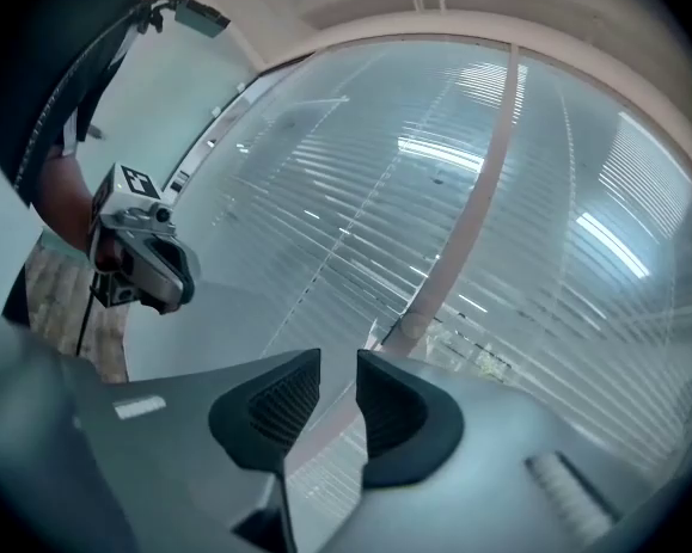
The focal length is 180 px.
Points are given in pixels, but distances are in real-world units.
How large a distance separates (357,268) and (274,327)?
0.188m

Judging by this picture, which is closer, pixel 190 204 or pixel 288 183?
pixel 288 183

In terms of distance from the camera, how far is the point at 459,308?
0.661 feet

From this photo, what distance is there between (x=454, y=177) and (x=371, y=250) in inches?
7.44

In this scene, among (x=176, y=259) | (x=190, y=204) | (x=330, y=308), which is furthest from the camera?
(x=190, y=204)

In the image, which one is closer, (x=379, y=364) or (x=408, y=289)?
(x=379, y=364)

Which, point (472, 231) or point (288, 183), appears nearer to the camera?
point (472, 231)

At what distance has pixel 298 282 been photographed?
31.7cm

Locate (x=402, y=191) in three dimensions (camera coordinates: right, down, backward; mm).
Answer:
(96, -144, -280)

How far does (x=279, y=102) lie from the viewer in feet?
1.850

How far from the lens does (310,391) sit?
0.093 metres

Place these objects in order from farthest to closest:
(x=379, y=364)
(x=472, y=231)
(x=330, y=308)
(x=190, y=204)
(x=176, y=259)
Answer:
(x=190, y=204) → (x=330, y=308) → (x=472, y=231) → (x=176, y=259) → (x=379, y=364)

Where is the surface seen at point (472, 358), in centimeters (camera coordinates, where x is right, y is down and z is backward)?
(15.3, 10.2, -18.4)

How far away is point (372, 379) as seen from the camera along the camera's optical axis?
87mm

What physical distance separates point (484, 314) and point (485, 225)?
0.394 ft

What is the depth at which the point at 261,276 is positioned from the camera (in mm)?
353

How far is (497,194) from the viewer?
8.07 inches

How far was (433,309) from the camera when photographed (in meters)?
0.211

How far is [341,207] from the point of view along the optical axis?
322mm

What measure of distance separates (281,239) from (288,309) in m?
0.147

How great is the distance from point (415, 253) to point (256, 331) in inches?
12.51

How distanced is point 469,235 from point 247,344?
1.387 ft

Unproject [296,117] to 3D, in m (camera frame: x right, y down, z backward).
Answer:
(-0.167, -0.537, -0.471)
